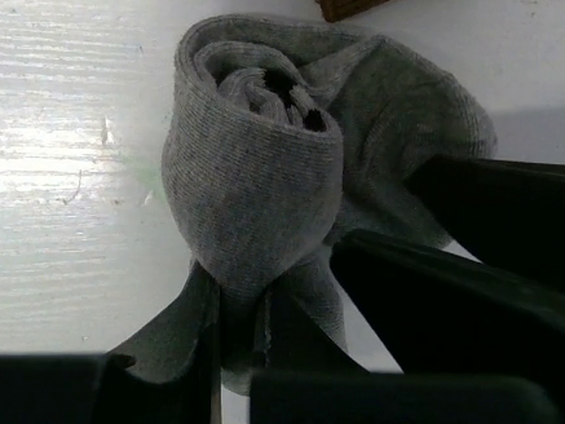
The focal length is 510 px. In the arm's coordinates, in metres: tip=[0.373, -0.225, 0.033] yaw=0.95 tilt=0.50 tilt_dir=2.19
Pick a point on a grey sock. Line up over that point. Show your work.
Grey sock: pixel (276, 95)
Going straight down, the gripper lands at: (239, 231)
Error right in the picture ≈ 0.006 m
Error up in the picture ≈ 0.052 m
Picture right, in the arm's axes = (cos(yaw), sin(yaw)) = (cos(0.95), sin(0.95)) = (0.582, 0.813)
Picture up, in the arm's axes = (-sin(yaw), cos(yaw)) = (-0.813, 0.582)
Move = error right * picture right + error up * picture up = 0.006 * (0.582, 0.813) + 0.052 * (-0.813, 0.582) = (-0.039, 0.035) m
New position = tip + move = (0.373, -0.225) + (-0.039, 0.035) = (0.334, -0.190) m
Distance to move = sqrt((-0.039)^2 + 0.035^2) = 0.052 m
Lined up to begin with (within 0.02 m)? 0.052 >= 0.02, so no
